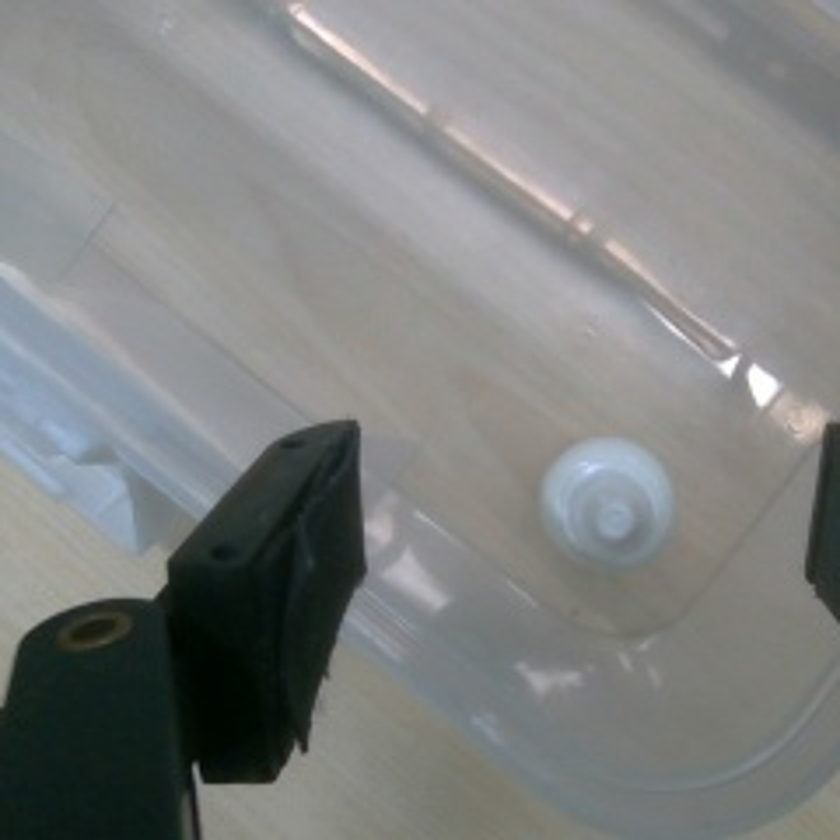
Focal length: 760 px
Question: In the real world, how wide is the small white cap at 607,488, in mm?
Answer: The breadth of the small white cap at 607,488 is about 37 mm.

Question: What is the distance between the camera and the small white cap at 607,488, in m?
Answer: Measured from the camera, the small white cap at 607,488 is 0.225 m away.

